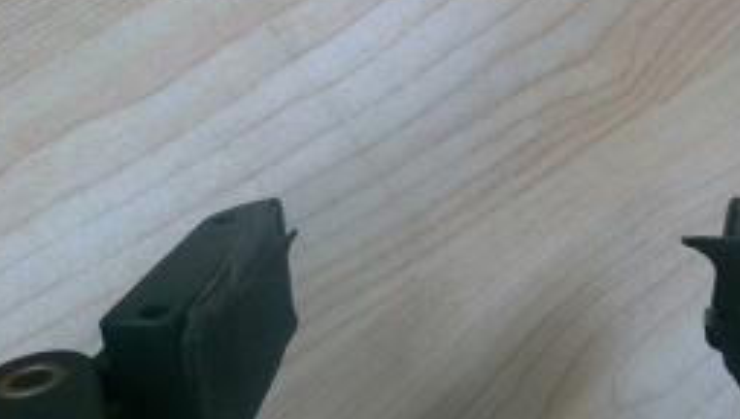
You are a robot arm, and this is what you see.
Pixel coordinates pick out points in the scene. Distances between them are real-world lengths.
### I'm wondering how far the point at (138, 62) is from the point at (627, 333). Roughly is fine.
5 inches

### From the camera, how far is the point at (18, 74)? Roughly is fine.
6 inches

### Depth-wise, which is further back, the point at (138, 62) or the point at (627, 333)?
the point at (138, 62)

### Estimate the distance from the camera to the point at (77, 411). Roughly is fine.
3 inches

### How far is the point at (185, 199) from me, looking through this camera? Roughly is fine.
6 inches

